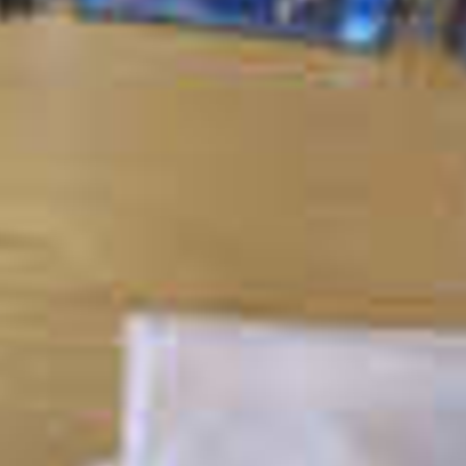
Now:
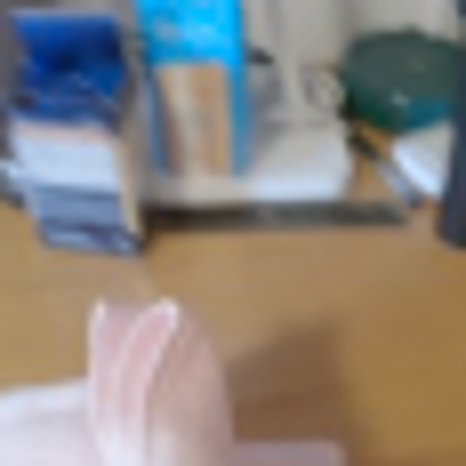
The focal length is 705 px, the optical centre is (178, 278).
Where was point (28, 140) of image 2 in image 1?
out of view
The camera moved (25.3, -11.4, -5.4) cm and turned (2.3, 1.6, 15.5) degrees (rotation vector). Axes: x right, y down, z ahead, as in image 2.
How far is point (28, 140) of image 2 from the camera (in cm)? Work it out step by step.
Match in image 1: out of view, so can't triangulate
Depth by eye ≈ 38.3 cm
